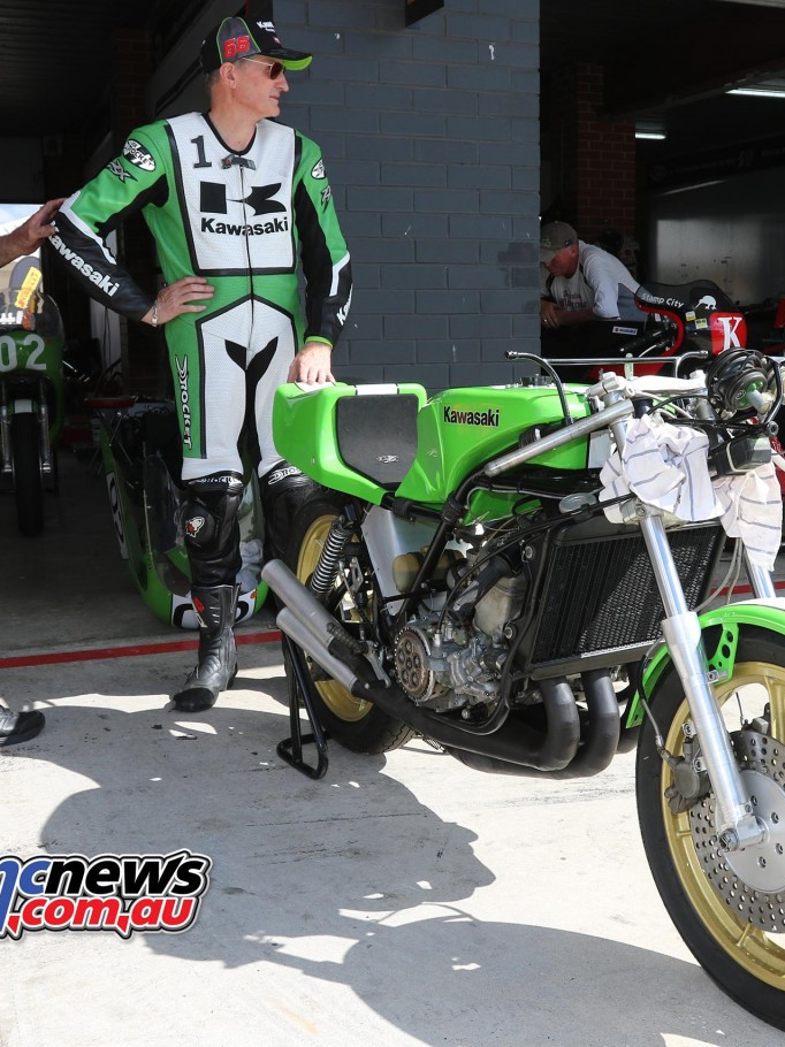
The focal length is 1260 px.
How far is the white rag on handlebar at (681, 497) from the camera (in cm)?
211.1
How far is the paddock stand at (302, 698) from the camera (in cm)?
334.8
